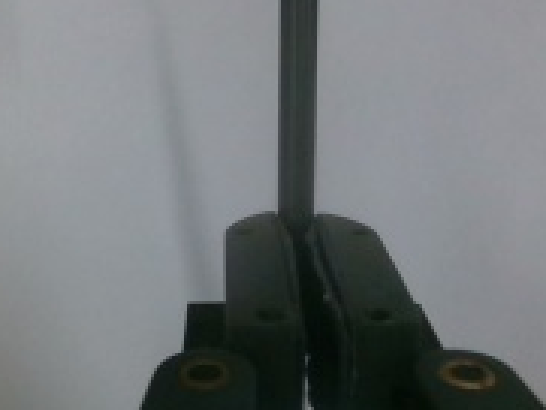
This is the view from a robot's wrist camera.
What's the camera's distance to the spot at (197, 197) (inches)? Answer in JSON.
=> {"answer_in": 7.8}
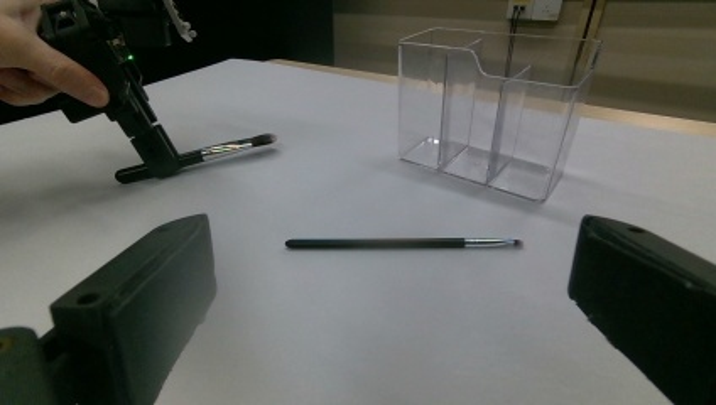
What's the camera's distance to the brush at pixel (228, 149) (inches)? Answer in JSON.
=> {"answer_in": 13.3}
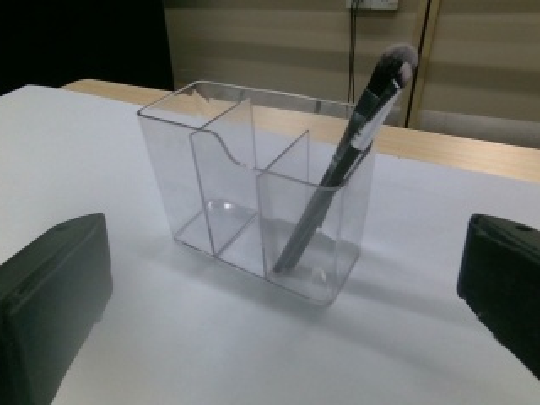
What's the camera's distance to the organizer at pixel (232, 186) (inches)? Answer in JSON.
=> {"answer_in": 7.8}
